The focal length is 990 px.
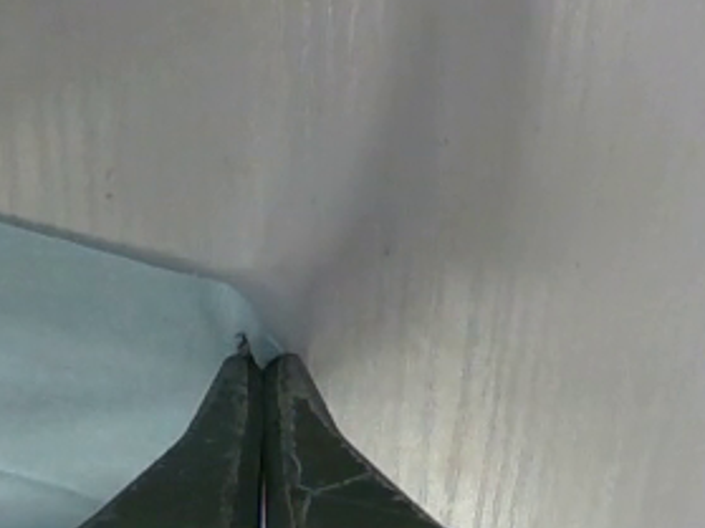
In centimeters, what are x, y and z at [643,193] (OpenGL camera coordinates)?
(3.8, 0.9, -13.4)

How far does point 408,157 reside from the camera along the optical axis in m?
0.133

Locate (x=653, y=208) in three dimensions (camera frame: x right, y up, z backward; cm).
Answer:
(4.0, 0.7, -13.6)

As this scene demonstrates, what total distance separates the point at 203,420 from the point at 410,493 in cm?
6.1

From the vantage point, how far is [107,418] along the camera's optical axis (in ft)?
0.512

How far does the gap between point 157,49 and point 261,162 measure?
2.0 cm

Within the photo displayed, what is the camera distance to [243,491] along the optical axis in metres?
0.093

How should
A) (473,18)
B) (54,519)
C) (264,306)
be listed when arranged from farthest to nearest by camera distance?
1. (54,519)
2. (264,306)
3. (473,18)

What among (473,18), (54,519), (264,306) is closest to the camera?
(473,18)

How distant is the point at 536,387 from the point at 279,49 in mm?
65

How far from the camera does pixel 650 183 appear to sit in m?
0.134

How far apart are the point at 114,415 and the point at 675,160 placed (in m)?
0.092

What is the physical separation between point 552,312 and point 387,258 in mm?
25

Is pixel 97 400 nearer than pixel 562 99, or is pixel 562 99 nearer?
pixel 562 99

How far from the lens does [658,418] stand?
154 millimetres

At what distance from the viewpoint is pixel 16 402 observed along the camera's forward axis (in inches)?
6.10

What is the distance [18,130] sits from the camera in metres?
0.132

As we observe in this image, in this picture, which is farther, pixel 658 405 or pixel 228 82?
pixel 658 405

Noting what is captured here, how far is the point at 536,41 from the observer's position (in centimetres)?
12.4

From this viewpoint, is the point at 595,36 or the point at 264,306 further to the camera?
the point at 264,306

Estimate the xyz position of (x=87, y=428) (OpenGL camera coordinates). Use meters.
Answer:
(-0.043, -0.027, -0.158)

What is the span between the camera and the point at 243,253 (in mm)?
141

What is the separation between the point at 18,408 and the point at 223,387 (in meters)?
0.049
